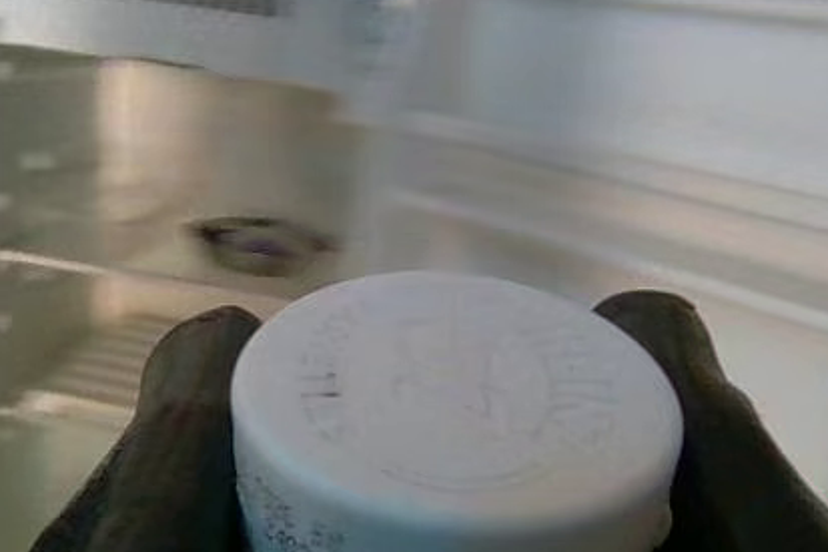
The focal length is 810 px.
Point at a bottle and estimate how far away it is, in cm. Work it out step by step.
Pixel: (456, 440)
Edge pixels: (250, 538), (659, 542)
Size in pixels = √((659 − 250)² + (542 − 538)²) = 409 px
Physical size ≈ 3.1 cm
Distance = focal length × physical size ÷ size in pixels = 810 × 3.1 ÷ 409 = 6.1 cm
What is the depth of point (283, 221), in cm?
93.9
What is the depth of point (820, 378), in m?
0.408
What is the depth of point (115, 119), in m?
0.922
